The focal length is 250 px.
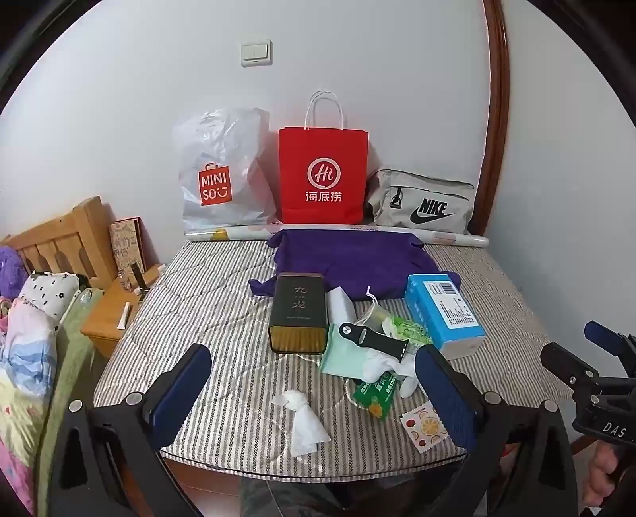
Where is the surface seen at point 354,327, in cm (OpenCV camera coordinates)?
(5.4, 6.7, 31.7)

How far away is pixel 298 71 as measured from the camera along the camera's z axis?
50.7cm

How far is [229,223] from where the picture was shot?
0.592 metres

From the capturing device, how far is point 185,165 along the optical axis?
52.4 cm

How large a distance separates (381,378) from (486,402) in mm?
258

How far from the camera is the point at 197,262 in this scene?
0.533m

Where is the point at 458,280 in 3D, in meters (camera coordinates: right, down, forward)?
(0.296, 0.010, 0.440)

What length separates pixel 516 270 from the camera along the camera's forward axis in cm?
61.1

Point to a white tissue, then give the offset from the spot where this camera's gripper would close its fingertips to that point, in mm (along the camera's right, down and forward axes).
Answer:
(302,418), offset (-14, 133, 124)

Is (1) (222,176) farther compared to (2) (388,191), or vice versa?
(2) (388,191)

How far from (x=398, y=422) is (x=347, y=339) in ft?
0.442

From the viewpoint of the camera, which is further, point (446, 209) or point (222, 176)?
point (446, 209)

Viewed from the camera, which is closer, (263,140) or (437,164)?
(263,140)

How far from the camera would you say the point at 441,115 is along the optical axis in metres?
0.582

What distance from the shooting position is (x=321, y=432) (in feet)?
0.804

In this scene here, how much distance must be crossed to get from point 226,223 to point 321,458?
55.5 cm

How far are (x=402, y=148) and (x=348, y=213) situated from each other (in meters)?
0.291

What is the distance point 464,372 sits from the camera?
31.3 cm
